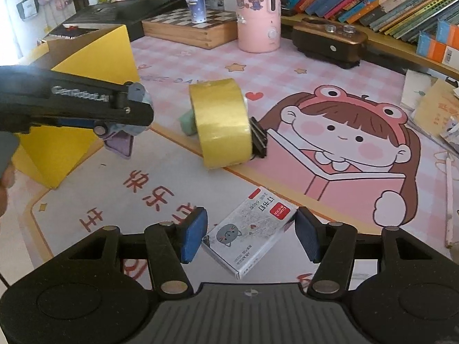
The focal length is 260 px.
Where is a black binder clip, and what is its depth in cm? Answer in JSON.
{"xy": [259, 139], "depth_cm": 27.2}
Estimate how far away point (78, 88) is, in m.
0.110
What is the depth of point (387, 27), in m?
0.458
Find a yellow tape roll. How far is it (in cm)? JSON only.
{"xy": [224, 125], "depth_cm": 21.2}
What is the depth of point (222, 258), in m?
0.120
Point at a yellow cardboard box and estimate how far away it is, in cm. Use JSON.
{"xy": [96, 59], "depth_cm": 27.9}
